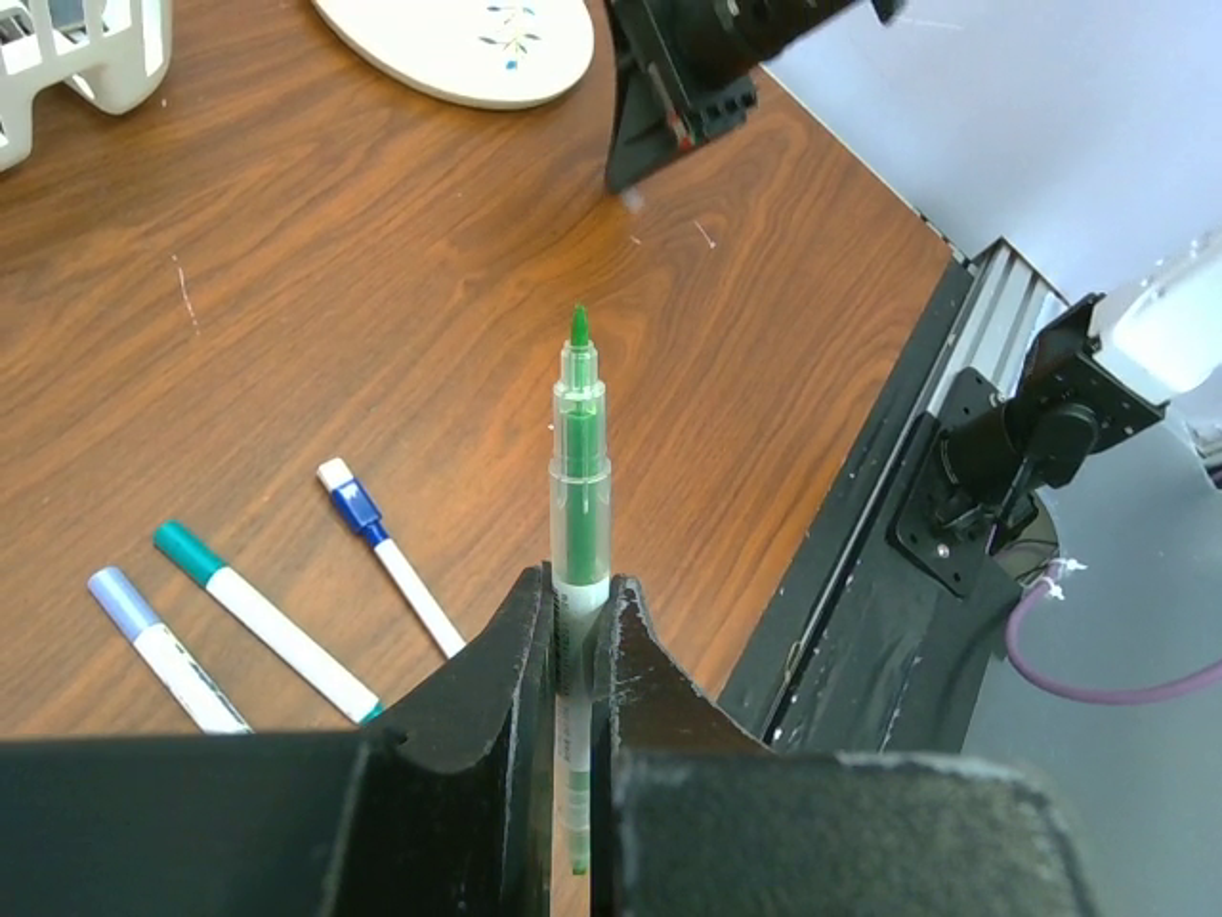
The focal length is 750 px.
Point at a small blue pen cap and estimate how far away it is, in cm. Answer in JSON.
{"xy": [111, 587], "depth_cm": 29.1}
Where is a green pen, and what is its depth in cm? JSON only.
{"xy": [579, 396], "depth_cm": 10.8}
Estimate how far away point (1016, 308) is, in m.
0.678
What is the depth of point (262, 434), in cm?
34.8
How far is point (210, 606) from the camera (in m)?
0.311
